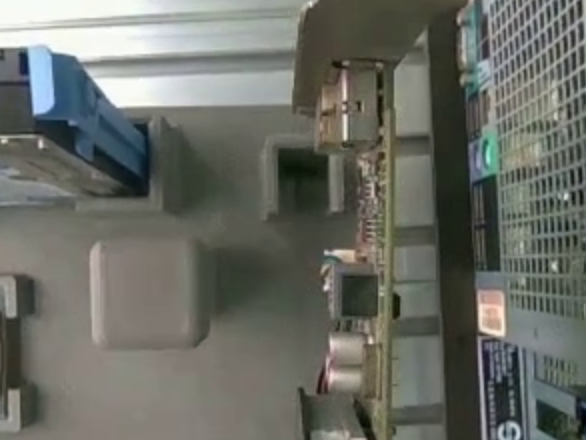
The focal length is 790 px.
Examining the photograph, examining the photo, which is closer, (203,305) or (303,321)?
(203,305)

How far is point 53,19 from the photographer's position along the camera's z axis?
35.6 cm

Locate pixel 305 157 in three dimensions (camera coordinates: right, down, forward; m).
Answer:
(0.005, -0.024, 0.313)

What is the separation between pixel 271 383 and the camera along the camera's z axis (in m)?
0.340

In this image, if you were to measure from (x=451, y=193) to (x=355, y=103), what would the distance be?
200 mm

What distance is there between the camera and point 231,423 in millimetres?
338

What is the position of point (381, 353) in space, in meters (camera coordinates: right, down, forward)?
(0.016, 0.024, 0.142)

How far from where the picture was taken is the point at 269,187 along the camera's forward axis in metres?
0.309

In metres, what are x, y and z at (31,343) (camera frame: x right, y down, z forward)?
(-0.113, 0.053, 0.338)

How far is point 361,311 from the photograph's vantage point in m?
0.147

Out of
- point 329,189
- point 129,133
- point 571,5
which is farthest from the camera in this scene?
point 329,189

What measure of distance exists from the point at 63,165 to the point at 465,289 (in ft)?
0.579

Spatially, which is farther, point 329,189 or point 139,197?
point 329,189

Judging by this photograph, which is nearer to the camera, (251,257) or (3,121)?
(3,121)

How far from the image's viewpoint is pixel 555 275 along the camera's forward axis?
0.237m

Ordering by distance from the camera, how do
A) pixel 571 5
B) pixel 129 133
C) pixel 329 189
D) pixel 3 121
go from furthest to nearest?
pixel 329 189 > pixel 129 133 > pixel 571 5 > pixel 3 121

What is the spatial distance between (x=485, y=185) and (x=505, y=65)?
4.9cm

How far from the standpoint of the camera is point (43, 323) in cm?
33.9

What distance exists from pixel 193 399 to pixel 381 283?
0.216m

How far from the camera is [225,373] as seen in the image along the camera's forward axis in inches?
13.38

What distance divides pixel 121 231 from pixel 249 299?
6.2cm

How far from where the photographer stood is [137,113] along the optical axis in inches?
13.68
